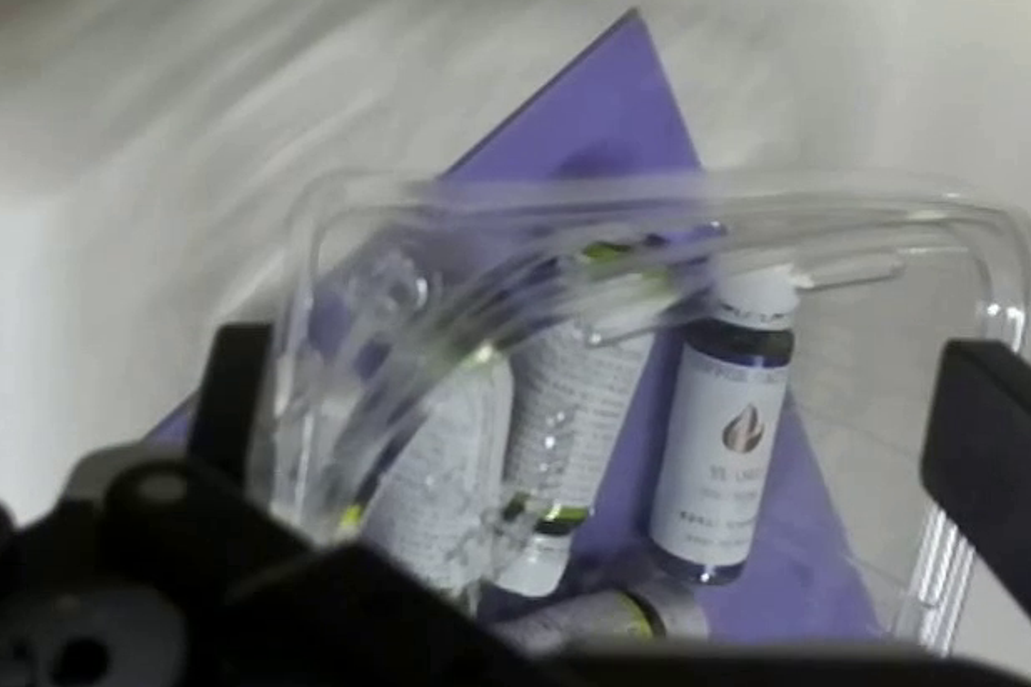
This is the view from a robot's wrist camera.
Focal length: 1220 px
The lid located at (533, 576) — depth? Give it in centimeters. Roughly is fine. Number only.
26
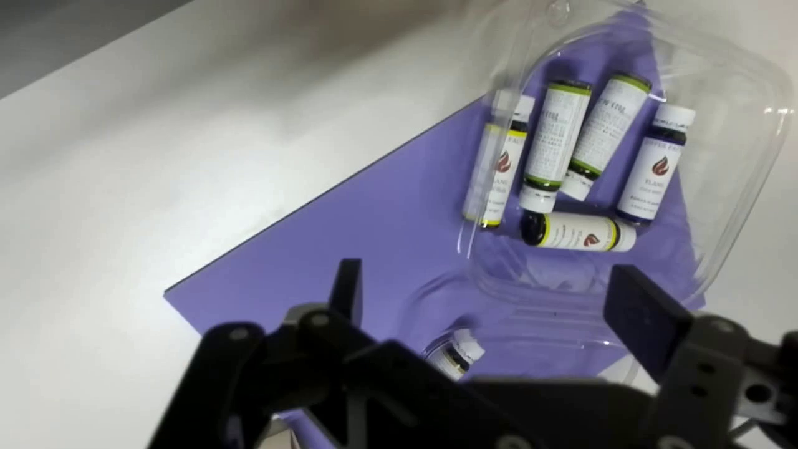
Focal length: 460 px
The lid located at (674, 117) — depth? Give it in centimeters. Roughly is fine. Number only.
29
